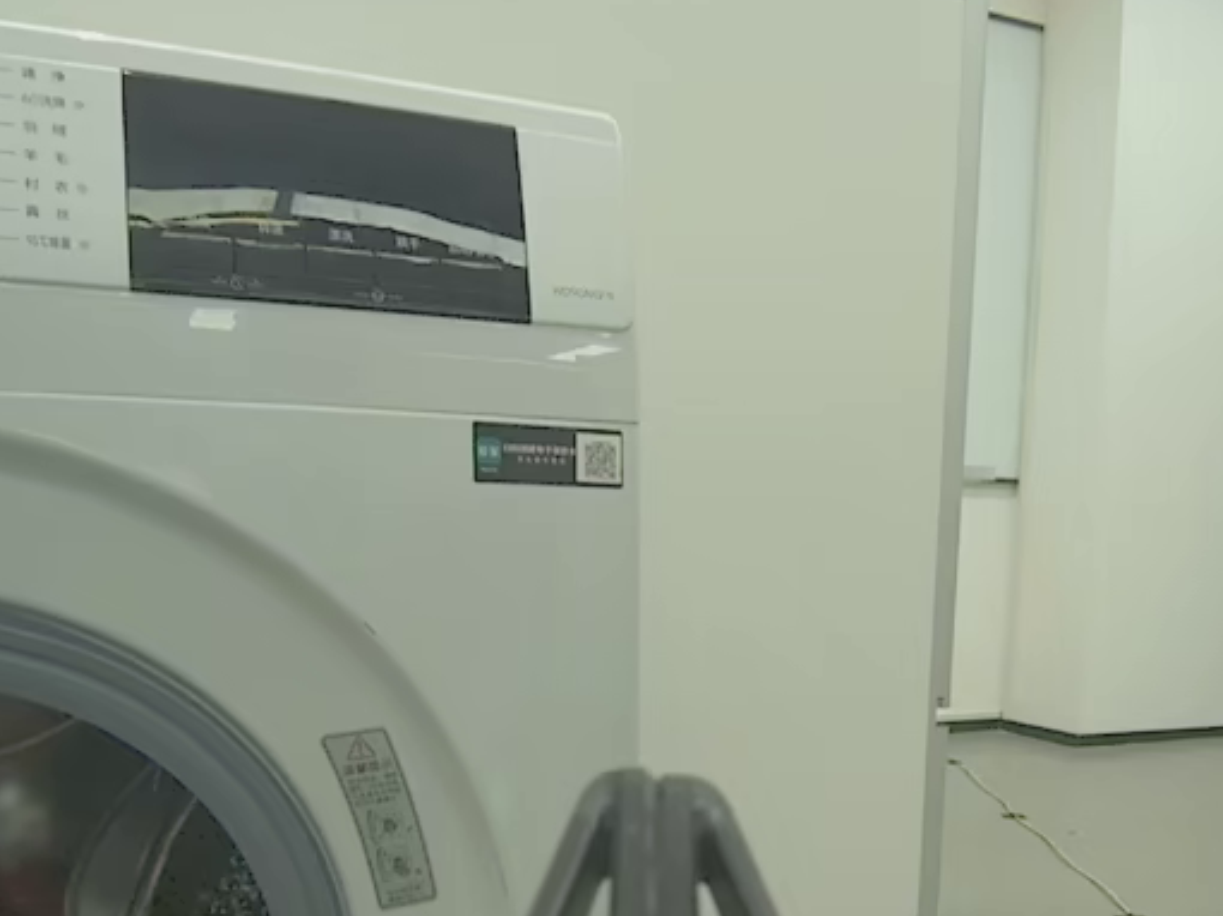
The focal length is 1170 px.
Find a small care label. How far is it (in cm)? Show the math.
Pixel: (516, 454)
Edge pixels: (475, 451), (623, 461)
Size in the image = sqrt((623 - 475)**2 + (461 - 451)**2) = 148 px
Real size ~ 5.9 cm
Depth = focal length * real size / size in the image = 1170 * 5.9 / 148 = 46.6 cm
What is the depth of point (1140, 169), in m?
3.38
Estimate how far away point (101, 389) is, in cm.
36.0
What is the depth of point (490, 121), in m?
0.43
